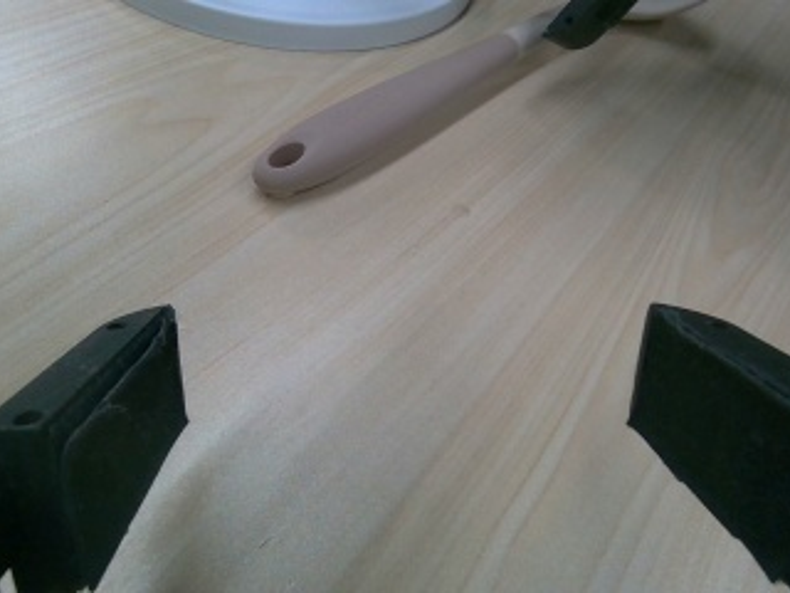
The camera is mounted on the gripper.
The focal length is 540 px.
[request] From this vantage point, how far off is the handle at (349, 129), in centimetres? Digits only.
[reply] 18.2
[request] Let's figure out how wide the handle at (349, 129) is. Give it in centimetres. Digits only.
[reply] 2.0
